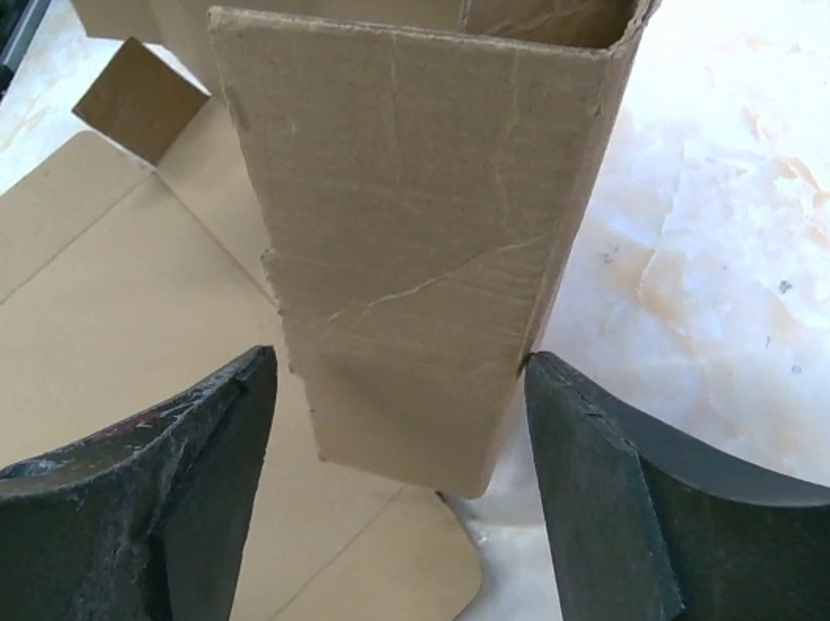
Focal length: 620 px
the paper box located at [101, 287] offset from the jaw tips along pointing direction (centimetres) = 15.3
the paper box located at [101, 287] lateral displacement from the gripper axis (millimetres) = left 177
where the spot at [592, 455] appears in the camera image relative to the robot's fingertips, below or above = below
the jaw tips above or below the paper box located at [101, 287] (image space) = below
